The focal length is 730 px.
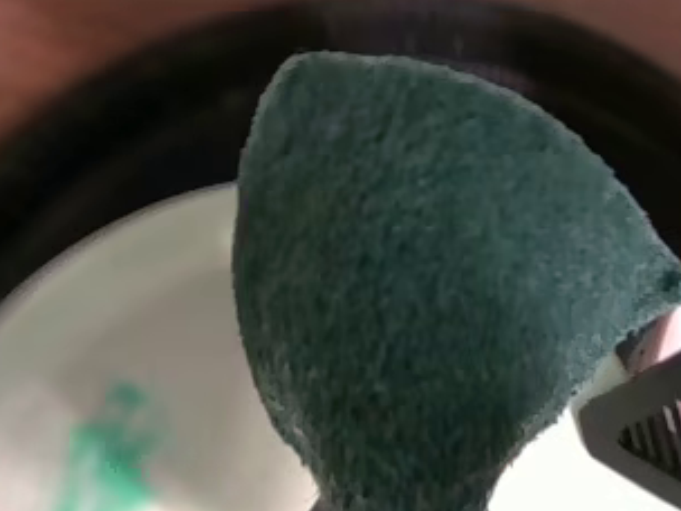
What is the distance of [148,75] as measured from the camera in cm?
20.3

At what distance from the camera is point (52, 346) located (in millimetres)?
174

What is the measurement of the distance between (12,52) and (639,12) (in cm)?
22.4

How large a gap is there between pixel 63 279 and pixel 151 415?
0.039m

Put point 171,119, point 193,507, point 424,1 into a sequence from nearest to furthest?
point 193,507, point 171,119, point 424,1

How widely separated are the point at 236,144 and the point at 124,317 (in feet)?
0.187

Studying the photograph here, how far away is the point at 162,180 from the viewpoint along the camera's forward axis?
196 millimetres

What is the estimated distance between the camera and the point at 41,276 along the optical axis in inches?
7.02

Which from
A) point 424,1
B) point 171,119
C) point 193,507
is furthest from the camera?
point 424,1

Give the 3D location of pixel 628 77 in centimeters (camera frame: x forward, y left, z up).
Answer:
(26.6, -10.8, 6.7)

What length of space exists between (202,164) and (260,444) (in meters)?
0.076

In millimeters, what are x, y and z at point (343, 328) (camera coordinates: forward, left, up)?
(73, 0, -7)

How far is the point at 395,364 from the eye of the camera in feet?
0.232

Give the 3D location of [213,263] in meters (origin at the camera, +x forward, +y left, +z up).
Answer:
(0.192, 0.032, -0.002)

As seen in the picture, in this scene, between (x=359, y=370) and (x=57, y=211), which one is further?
(x=57, y=211)

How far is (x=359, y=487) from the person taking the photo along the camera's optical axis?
6.9 cm

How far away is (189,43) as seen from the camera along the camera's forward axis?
20.9 cm

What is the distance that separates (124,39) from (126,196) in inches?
1.77

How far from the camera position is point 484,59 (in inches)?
9.57

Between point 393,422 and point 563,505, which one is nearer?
point 393,422

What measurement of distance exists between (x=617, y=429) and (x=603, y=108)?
5.04 inches

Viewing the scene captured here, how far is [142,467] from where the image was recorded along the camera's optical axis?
6.88 inches

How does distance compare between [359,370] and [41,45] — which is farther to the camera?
[41,45]
